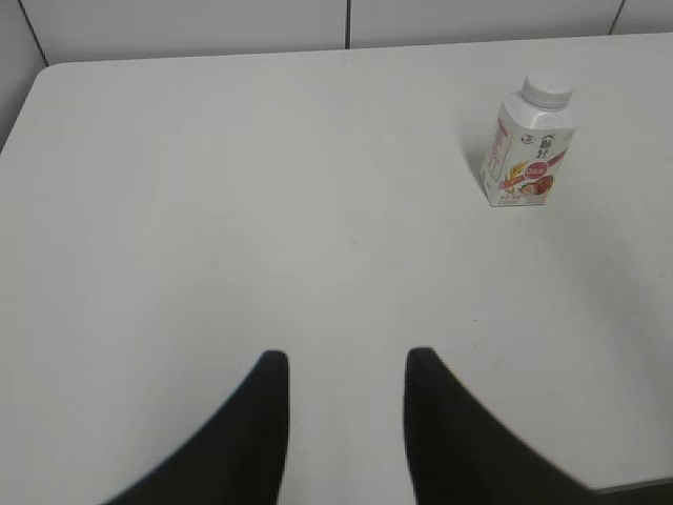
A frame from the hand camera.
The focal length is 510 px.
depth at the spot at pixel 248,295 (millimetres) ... 372
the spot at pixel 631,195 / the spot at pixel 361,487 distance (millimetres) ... 336
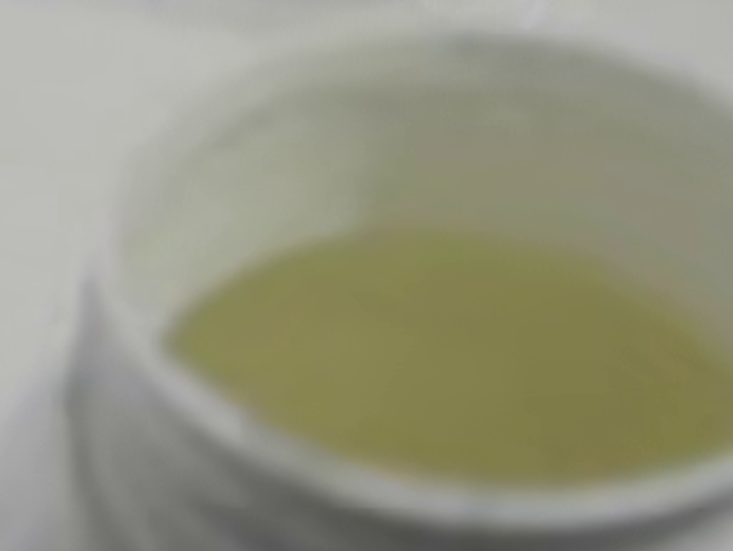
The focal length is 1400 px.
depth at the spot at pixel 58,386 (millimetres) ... 217
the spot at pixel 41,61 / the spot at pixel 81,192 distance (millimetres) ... 45
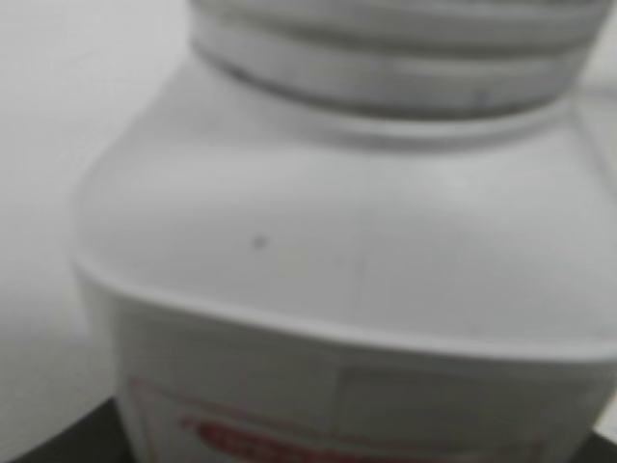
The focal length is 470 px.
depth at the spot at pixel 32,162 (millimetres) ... 210
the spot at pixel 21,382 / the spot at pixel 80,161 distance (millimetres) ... 107
